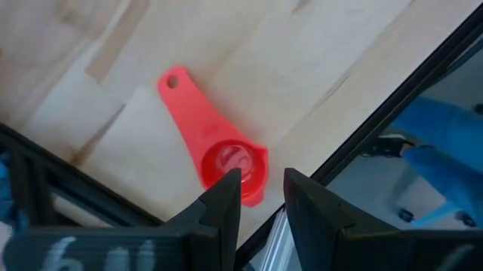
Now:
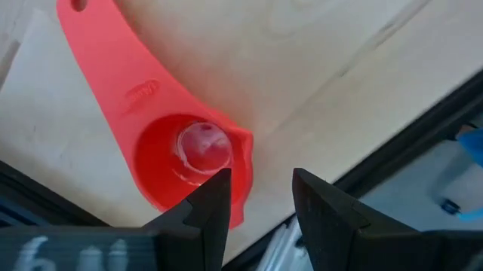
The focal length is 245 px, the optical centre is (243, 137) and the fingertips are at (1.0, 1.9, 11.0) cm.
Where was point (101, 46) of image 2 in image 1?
[188, 108]
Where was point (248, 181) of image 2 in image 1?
[266, 177]
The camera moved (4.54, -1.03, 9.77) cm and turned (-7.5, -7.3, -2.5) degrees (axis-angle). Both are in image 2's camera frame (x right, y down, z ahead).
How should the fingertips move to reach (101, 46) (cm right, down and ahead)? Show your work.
In image 1: (188, 108)
Lens distortion: small
Without the rotation = (188, 108) rotated by (7.5, 7.3, 2.5) degrees = (221, 74)
Shift in x = 221 - 101 = 120 px
Pixels from centre = 221 - 243 = -22 px
Depth = (focal length * move right - pixels from centre * move ahead) / shift = (245 * 4.54 - (-22) * 9.77) / 120 = (1112.3 - (-214.94)) / 120 = 1327.24 / 120 = 11.1 cm
Right of the camera = (x - centre x) * depth / focal length = (101 - 243) * 11.1 / 245 = -6.4 cm
Down from the camera = (y - centre y) * depth / focal length = (46 - 137) * 11.1 / 245 = -4.1 cm
Offset = (right, down, depth) - fingertips = (-6.4, -4.1, 11.1) - (1.0, 1.9, 11.0) = (-7.4, -6.0, 0.1) cm
Between the fingers? no
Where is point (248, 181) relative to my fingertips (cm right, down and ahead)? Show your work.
In image 1: (266, 177)
Lens distortion: small
Without the rotation = (266, 177) rotated by (7.5, 7.3, 2.5) degrees = (296, 147)
Shift in x = 296 - 248 = 48 px
Pixels from centre = 296 - 243 = 53 px
Depth = (focal length * move right - pixels from centre * move ahead) / shift = (245 * 4.54 - 53 * 9.77) / 48 = (1112.3 - 517.81) / 48 = 594.49 / 48 = 12.4 cm
Right of the camera = (x - centre x) * depth / focal length = (248 - 243) * 12.4 / 245 = 0.3 cm
Down from the camera = (y - centre y) * depth / focal length = (181 - 137) * 12.4 / 245 = 2.2 cm
Offset = (right, down, depth) - fingertips = (0.3, 2.2, 12.4) - (1.0, 1.9, 11.0) = (-0.7, 0.3, 1.4) cm
Between the fingers? maybe
